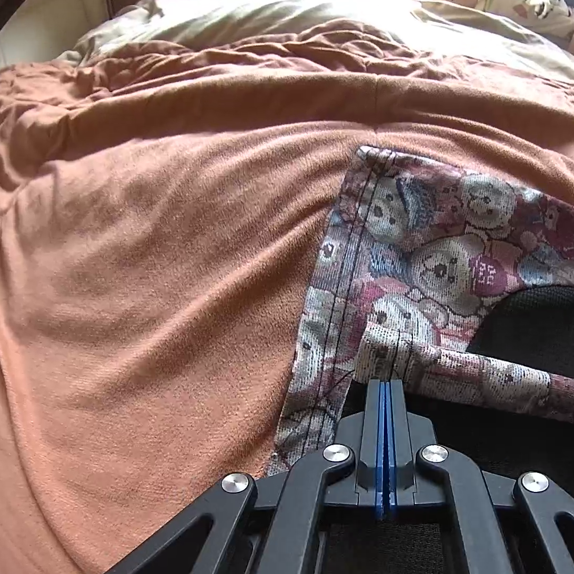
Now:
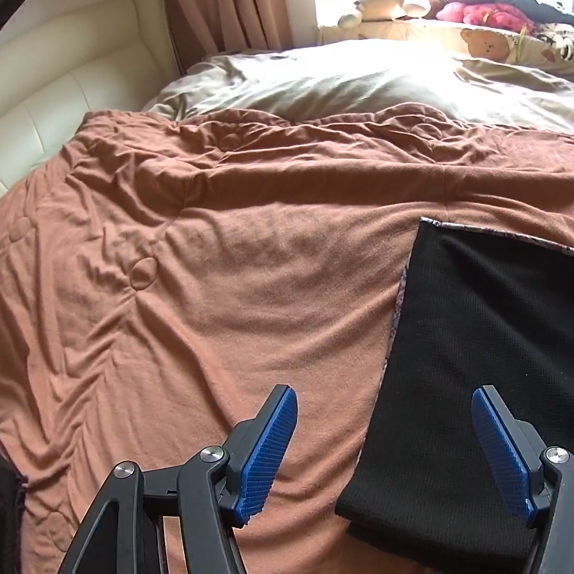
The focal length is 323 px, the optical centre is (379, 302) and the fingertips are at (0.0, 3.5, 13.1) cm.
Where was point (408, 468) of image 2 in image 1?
out of view
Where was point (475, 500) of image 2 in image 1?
out of view
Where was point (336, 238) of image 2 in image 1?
[185, 177]
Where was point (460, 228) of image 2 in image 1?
[402, 156]
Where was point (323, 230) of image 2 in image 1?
[169, 168]
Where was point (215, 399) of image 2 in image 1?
[21, 450]
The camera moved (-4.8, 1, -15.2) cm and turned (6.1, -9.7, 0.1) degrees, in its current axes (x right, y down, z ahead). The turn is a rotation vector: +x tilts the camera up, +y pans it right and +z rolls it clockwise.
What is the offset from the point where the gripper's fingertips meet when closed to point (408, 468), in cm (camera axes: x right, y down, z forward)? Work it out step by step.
Same point in image 1: out of view, so can't triangulate
Estimated depth ≈ 21.4 cm
Right of the camera ≈ 2.1 cm
Down from the camera ≈ 12.2 cm
Offset = (right, down, depth) - fingertips = (2.1, 12.2, 21.4) - (0.0, 3.5, 13.1) = (2.1, 8.7, 8.3) cm
Between the fingers? no
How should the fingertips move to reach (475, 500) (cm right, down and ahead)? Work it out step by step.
Same point in image 1: out of view, so can't triangulate
Estimated depth ≈ 19.4 cm
Right of the camera ≈ 7.0 cm
Down from the camera ≈ 14.3 cm
Offset = (right, down, depth) - fingertips = (7.0, 14.3, 19.4) - (0.0, 3.5, 13.1) = (7.0, 10.8, 6.3) cm
Between the fingers? no
